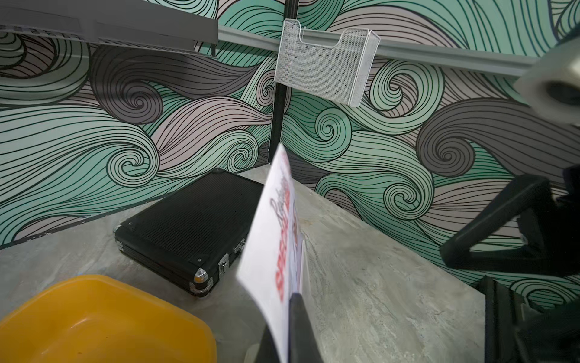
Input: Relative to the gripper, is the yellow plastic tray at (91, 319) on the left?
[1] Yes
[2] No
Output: 1
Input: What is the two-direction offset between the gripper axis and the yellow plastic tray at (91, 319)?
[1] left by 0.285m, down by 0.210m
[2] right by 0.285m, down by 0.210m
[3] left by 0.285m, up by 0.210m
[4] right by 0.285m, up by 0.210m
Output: 1
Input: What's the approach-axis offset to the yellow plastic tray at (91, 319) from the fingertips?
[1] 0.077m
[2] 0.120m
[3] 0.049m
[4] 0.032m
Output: 2
